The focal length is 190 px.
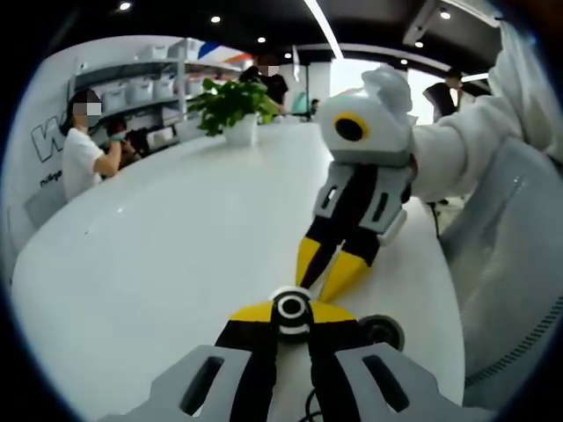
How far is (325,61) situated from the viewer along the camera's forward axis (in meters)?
3.640

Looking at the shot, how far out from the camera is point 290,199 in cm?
29.5

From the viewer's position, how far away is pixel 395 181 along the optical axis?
0.430 ft

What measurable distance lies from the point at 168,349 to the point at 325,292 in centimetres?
13.3

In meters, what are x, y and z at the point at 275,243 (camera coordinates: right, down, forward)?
(-0.013, 0.032, 0.206)

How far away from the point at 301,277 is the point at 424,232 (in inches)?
7.68

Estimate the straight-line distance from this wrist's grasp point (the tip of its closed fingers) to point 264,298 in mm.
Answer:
38

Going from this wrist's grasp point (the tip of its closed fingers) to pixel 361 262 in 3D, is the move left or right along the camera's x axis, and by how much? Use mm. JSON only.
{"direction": "right", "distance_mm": 48}

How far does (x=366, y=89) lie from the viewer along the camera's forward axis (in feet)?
0.358

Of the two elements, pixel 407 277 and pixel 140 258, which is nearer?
pixel 407 277

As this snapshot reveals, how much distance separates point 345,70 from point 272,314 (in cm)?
535.9

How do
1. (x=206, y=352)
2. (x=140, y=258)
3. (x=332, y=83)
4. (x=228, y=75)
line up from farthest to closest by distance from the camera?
(x=332, y=83)
(x=228, y=75)
(x=140, y=258)
(x=206, y=352)

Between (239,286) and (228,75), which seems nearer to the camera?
(239,286)

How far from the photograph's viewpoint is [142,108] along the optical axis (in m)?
1.420

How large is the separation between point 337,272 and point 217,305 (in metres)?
0.101

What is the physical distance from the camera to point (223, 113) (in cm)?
59.5

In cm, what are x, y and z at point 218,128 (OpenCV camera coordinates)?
(-26.6, -33.3, 63.7)

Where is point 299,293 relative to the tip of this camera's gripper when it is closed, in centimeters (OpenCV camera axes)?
(0.6, 0.0, 1.4)

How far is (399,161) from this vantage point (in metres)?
0.128

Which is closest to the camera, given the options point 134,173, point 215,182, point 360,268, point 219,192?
point 360,268

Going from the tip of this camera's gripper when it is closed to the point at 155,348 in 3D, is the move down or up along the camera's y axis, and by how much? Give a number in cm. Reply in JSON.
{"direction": "down", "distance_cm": 4.8}

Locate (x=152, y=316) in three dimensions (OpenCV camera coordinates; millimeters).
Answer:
(-120, 91, 116)

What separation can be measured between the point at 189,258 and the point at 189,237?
0.039 metres

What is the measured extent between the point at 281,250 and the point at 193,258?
0.099 m

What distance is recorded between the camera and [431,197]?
0.185 meters

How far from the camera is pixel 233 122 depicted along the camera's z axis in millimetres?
608

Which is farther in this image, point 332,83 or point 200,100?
point 332,83
